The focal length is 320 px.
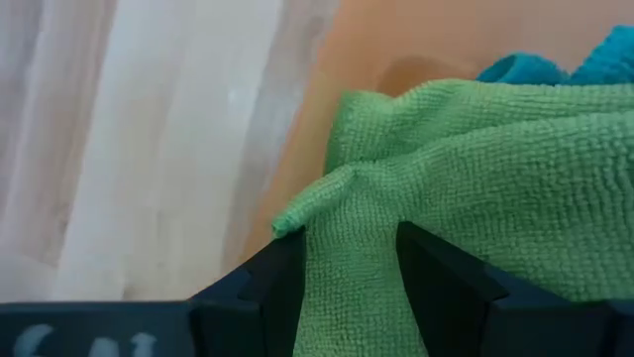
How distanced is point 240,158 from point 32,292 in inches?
6.11

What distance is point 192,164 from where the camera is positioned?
16.5cm

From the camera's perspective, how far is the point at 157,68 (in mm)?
164

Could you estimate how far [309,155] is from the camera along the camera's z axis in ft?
0.505

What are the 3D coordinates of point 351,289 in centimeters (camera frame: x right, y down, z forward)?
(1.0, 3.6, 10.7)

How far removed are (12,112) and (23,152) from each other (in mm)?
23

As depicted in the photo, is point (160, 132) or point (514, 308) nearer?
point (514, 308)

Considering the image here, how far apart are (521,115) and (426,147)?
0.027 metres

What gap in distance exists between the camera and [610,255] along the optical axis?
76 millimetres

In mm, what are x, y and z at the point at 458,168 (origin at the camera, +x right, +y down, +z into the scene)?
(40, -4, 94)

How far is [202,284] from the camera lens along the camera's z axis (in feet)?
0.555

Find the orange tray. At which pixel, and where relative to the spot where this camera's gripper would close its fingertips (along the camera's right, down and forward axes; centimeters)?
[396,50], offset (2.4, -7.8, 3.4)

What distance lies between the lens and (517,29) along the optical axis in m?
0.134

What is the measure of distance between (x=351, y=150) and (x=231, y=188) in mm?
80

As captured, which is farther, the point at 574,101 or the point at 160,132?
the point at 160,132

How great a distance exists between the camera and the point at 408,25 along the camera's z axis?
0.465ft

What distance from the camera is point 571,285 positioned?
0.079 meters

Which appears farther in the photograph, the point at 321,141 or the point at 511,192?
the point at 321,141
